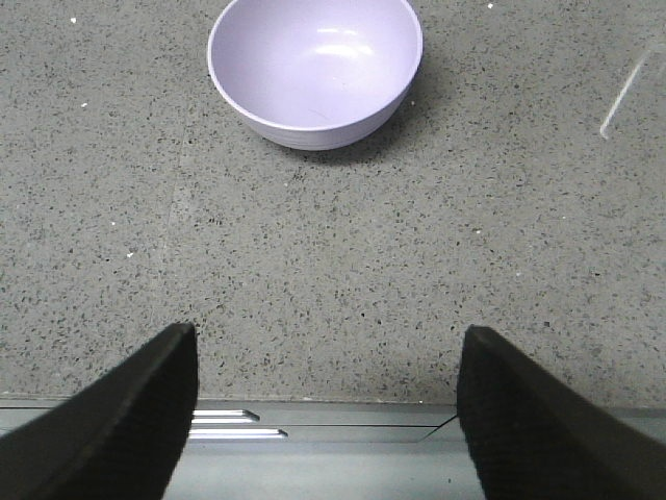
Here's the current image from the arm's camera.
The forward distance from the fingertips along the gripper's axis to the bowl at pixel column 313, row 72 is 28.1 centimetres.
